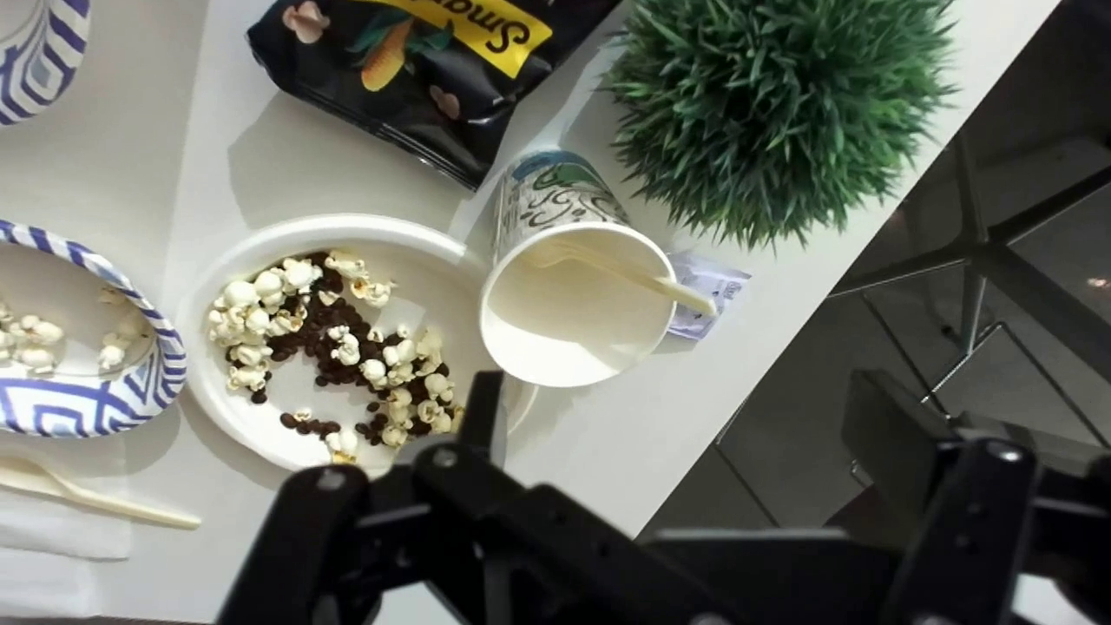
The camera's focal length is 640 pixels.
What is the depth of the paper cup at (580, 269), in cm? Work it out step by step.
True span ≈ 8.4 cm
Endpoints: (488, 351), (630, 225)
Span in pixels = √((630 − 488)² + (351 − 225)²) = 190 px
Depth = focal length × true span / span in pixels = 640 × 8.4 / 190 = 28.3 cm
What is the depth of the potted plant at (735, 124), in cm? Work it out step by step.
True span ≈ 11.8 cm
Endpoints: (620, 124), (929, 124)
Span in pixels = 929 − 620 = 309 px
Depth = focal length × true span / span in pixels = 640 × 11.8 / 309 = 24.4 cm
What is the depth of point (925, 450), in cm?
12.6
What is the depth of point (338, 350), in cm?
39.8
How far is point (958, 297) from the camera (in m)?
1.40
